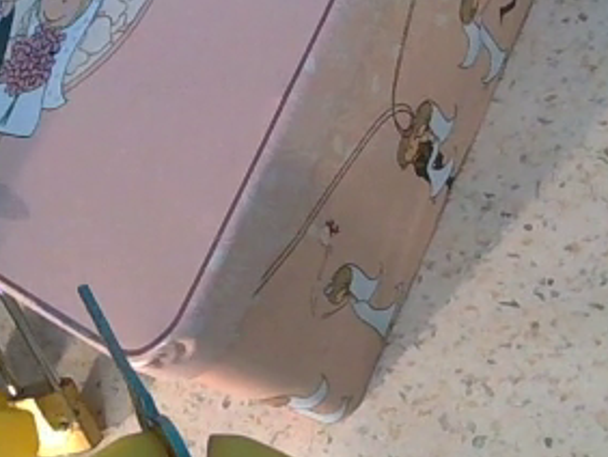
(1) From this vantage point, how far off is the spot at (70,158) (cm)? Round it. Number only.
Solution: 23
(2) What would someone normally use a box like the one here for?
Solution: Storing small items
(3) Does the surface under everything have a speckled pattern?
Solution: Yes, it does
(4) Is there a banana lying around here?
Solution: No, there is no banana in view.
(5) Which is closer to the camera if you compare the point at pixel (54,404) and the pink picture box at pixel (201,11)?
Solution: pink picture box
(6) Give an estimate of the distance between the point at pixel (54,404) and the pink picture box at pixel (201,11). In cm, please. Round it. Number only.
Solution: 15
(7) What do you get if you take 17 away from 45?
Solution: 28
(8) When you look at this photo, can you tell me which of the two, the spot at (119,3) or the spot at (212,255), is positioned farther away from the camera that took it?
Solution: spot at (119,3)
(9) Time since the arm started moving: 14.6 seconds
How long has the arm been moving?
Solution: The arm has been moving for 14.6 seconds.
